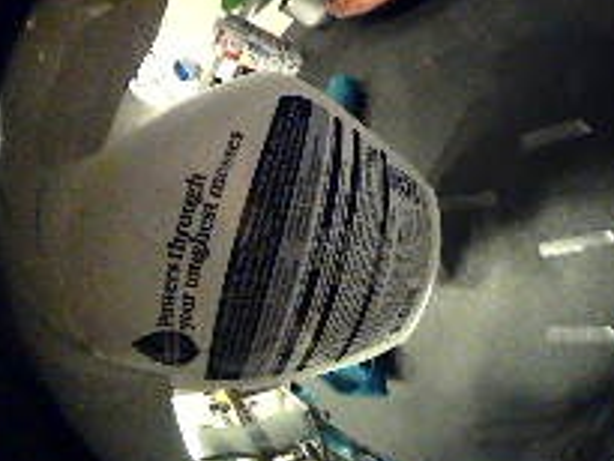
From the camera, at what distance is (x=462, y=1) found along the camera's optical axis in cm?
10.9

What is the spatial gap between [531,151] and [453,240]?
0.290ft

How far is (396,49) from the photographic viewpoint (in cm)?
18.6

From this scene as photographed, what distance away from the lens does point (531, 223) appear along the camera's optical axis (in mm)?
95

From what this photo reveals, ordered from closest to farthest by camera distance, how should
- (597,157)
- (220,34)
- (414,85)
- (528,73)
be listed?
1. (597,157)
2. (528,73)
3. (414,85)
4. (220,34)

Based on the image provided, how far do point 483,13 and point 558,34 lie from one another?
0.078 metres

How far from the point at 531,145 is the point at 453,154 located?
2.41 inches

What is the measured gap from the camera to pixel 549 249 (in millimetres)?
85

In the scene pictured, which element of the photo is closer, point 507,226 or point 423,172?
point 507,226

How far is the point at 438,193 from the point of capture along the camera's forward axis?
154 mm

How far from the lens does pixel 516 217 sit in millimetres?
103

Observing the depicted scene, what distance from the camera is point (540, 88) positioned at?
0.073m

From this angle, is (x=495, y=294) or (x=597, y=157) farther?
(x=495, y=294)

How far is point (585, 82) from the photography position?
4.3 centimetres

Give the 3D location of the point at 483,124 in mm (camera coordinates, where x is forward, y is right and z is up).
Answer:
(116, 124, 76)

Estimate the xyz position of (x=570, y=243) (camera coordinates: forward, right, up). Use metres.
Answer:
(0.073, 0.149, -0.020)

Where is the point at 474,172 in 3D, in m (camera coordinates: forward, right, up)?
(0.127, 0.118, 0.039)

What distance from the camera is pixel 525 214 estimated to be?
98 mm

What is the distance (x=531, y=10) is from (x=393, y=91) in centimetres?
15.9

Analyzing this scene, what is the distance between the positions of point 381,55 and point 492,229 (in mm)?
234

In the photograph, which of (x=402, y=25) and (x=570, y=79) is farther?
(x=402, y=25)

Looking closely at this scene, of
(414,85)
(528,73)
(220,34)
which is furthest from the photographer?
(220,34)

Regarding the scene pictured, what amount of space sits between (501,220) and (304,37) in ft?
1.766
